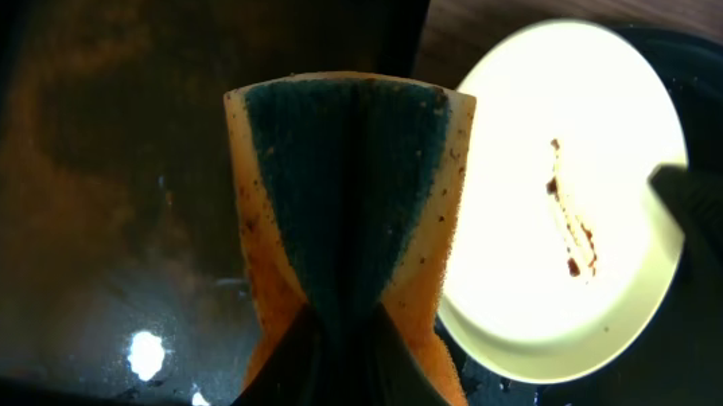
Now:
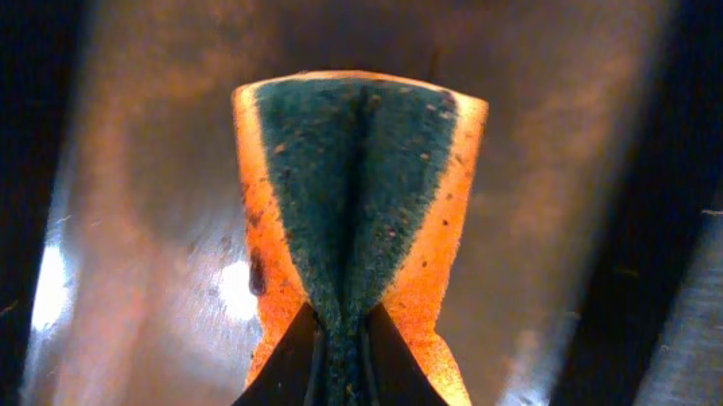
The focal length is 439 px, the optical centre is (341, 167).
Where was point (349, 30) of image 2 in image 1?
[197, 31]
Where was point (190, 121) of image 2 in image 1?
[86, 84]
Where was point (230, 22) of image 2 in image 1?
[118, 22]
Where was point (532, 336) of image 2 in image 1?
hidden
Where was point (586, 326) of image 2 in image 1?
hidden
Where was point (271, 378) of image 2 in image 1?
on the gripper
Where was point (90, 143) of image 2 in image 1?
[10, 96]
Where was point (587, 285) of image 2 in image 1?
hidden
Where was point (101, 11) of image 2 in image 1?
[27, 9]
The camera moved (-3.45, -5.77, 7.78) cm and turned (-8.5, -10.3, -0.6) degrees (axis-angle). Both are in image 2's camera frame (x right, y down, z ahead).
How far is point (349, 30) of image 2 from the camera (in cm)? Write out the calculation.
Match in image 1: (197, 31)
Lens distortion: small
Corrected for the turn = (197, 31) rotated by (8.5, 10.3, 0.6) degrees = (277, -38)
Parallax in x = 277 − 349 = -72 px
Pixels from centre = 277 − 341 = -64 px
Depth = (focal length × move right − pixels from centre × move ahead) ÷ parallax = (439 × (-3.45) − (-64) × 7.78) ÷ (-72) = (-1514.55 − (-497.92)) ÷ (-72) = -1016.63 ÷ (-72) = 14.1 cm
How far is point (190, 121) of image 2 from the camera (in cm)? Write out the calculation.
Match in image 1: (86, 84)
Lens distortion: small
Corrected for the turn = (86, 84) rotated by (8.5, 10.3, 0.6) degrees = (176, 22)
Parallax in y = 22 − 121 = -99 px
Pixels from centre = 22 − 167 = -145 px
Depth = (focal length × move down − pixels from centre × move ahead) ÷ parallax = (439 × (-5.77) − (-145) × 7.78) ÷ (-99) = (-2533.03 − (-1128.1)) ÷ (-99) = -1404.93 ÷ (-99) = 14.2 cm
